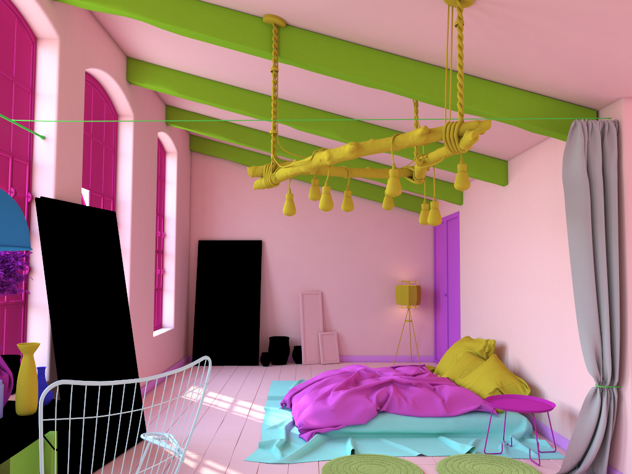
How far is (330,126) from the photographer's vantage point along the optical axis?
6.43 metres

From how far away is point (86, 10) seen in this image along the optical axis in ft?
17.2

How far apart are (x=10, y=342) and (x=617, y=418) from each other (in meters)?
4.74

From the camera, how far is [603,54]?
3603 mm

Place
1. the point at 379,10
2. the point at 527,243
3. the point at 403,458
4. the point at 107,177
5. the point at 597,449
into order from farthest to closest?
the point at 107,177 → the point at 527,243 → the point at 403,458 → the point at 597,449 → the point at 379,10

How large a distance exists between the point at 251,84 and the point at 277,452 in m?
3.92

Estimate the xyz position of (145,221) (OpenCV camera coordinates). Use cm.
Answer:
(-225, -29, 721)

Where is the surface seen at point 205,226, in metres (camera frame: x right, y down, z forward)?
(-2.03, -0.31, 10.02)

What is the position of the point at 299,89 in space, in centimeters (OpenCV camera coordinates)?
(-18, -167, 594)

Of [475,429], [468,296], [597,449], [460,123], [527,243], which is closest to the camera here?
[460,123]

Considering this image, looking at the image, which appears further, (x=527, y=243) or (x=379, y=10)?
(x=527, y=243)

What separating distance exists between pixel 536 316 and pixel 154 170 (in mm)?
5250

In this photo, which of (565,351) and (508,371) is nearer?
(565,351)

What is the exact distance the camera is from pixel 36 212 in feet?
15.0

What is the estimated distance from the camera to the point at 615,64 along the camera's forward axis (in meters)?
3.69

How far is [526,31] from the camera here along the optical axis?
358cm

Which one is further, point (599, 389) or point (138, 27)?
point (138, 27)

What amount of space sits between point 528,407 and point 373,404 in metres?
1.43

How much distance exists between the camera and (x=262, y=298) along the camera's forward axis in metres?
9.96

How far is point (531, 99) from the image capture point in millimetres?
4445

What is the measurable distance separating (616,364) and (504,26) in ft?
8.45

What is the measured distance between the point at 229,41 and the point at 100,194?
269cm

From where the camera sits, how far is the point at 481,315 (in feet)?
24.1
